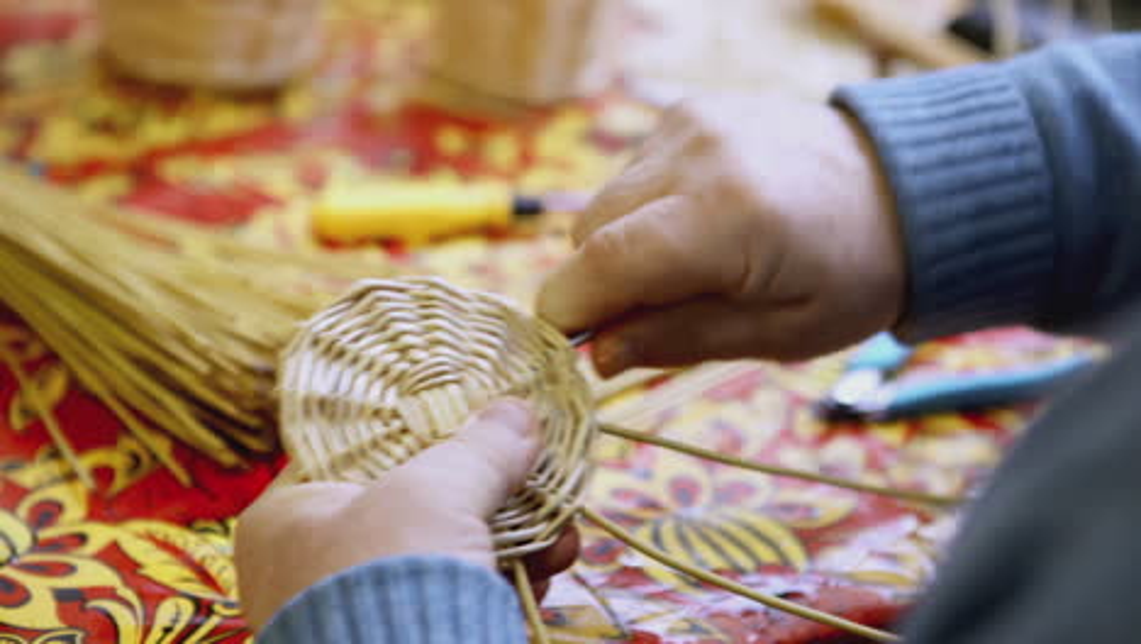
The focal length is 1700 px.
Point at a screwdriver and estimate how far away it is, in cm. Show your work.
Pixel: (425, 211)
Edge pixels: (313, 215), (583, 201)
Apparent size = √((583 − 313)² + (215 − 201)²) = 270 px
Physical size ≈ 10.6 cm
Depth = focal length × physical size ÷ apparent size = 1700 × 10.6 ÷ 270 = 66.7 cm
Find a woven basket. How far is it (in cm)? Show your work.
Pixel: (432, 391)
Edge pixels: (286, 350), (593, 437)
Apparent size = √((593 − 286)² + (437 − 350)²) = 319 px
Physical size ≈ 9.3 cm
Depth = focal length × physical size ÷ apparent size = 1700 × 9.3 ÷ 319 = 49.6 cm
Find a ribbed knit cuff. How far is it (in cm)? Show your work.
Pixel: (964, 196)
Edge pixels: (932, 74), (995, 323)
Apparent size = √((995 − 932)² + (323 − 74)²) = 257 px
Physical size ≈ 8.0 cm
Depth = focal length × physical size ÷ apparent size = 1700 × 8.0 ÷ 257 = 52.9 cm
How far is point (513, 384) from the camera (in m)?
0.496
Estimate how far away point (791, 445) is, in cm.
58.8
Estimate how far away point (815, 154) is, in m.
0.526
